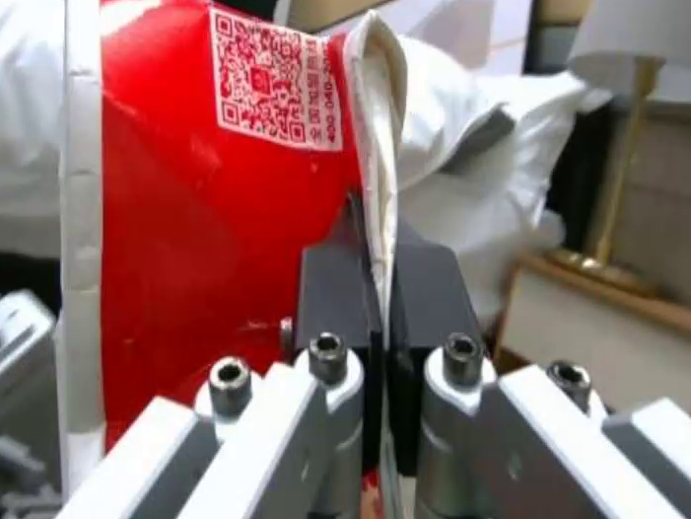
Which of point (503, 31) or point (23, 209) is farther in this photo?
point (503, 31)

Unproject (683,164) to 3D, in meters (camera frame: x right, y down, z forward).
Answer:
(0.763, -0.162, 1.098)

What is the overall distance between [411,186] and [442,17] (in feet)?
3.075

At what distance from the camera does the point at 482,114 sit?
100.0 centimetres

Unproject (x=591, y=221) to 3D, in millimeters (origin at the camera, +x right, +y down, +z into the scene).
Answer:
(628, -73, 1242)

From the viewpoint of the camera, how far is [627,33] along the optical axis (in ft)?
3.005

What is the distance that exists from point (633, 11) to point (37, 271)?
3.484ft

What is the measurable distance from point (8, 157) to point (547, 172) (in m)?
1.105

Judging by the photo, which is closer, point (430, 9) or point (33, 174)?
point (33, 174)

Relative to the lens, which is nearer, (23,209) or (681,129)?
(23,209)

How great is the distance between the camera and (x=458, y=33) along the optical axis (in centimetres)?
156.7

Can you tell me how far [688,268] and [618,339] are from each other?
33.3cm

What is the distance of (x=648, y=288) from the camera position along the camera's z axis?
997 mm

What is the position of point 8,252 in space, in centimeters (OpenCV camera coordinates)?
(-40.9, -0.7, 57.1)

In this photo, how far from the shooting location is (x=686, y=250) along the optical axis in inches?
42.82

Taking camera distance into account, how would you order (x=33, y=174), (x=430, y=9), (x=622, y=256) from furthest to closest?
1. (x=430, y=9)
2. (x=622, y=256)
3. (x=33, y=174)

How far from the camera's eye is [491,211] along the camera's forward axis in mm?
1050

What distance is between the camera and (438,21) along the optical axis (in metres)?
1.658

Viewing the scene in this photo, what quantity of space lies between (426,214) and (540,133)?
433mm

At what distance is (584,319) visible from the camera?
3.112 feet

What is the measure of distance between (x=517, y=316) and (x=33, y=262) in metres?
0.899

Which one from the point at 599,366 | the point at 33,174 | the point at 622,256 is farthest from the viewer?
the point at 622,256

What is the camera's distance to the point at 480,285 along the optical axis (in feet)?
3.433
